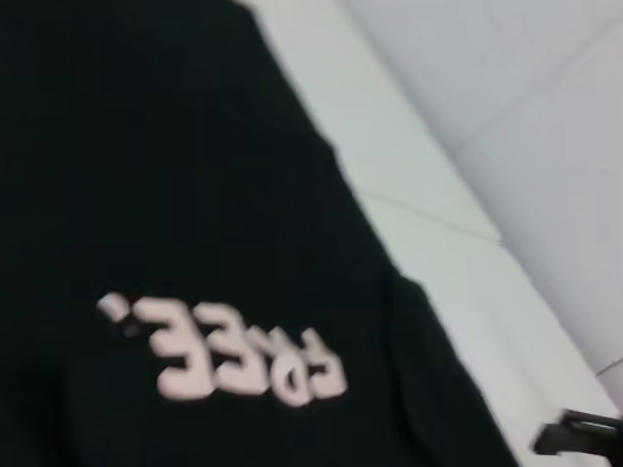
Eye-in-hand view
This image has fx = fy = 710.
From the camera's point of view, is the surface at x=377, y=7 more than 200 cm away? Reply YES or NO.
NO
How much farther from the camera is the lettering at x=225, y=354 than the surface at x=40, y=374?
9.7 cm
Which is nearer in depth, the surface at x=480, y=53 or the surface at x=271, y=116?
The surface at x=271, y=116
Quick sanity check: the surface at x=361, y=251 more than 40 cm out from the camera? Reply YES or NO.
YES
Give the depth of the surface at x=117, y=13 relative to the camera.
52.9 cm
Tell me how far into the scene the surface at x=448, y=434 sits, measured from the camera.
48.9 cm
